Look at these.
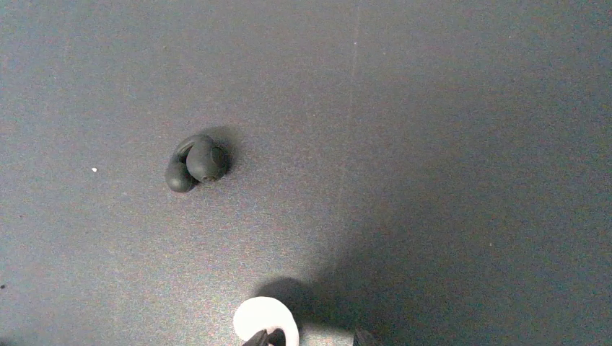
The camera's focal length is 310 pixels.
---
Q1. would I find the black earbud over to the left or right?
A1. left

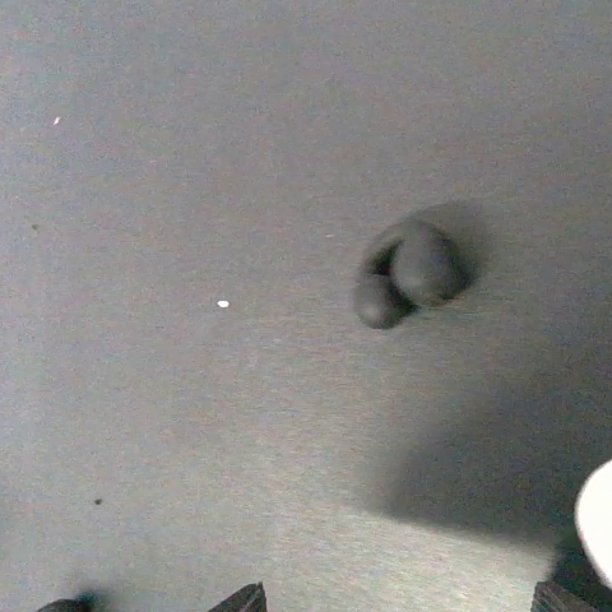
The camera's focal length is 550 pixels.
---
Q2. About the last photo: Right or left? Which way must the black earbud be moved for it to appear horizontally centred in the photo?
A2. left

